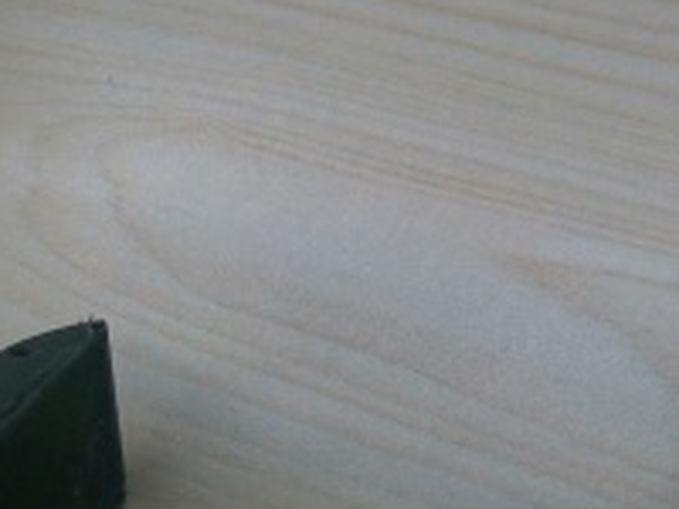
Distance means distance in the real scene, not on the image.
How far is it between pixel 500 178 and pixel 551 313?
0.026 metres

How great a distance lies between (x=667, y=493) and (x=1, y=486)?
7.9 cm

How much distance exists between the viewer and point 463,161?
124 mm

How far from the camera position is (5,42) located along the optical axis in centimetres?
14.5

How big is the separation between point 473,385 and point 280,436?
0.092ft

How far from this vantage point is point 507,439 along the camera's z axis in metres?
0.099

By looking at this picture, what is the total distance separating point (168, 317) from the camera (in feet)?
0.368

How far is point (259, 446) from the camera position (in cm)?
10.1

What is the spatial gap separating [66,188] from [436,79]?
6.6 cm

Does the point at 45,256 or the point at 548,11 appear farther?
the point at 548,11

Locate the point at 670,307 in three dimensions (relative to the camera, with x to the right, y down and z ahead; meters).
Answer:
(0.050, 0.008, 0.108)

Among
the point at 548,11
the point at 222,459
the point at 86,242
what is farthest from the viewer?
the point at 548,11

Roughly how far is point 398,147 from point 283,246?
0.027 metres

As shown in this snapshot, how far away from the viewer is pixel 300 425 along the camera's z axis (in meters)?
0.102

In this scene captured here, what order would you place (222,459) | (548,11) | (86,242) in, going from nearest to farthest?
(222,459) < (86,242) < (548,11)

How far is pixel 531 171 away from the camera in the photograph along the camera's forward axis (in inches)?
4.82

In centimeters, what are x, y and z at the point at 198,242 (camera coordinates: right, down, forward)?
(-2.2, -0.2, 11.9)

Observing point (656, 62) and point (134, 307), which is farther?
point (656, 62)

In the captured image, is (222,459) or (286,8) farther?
(286,8)

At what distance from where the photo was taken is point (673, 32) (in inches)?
5.39

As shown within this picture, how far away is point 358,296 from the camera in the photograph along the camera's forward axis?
11.2 centimetres

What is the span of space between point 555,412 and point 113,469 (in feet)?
0.192

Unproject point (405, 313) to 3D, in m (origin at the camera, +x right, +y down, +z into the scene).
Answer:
(0.010, 0.009, 0.110)
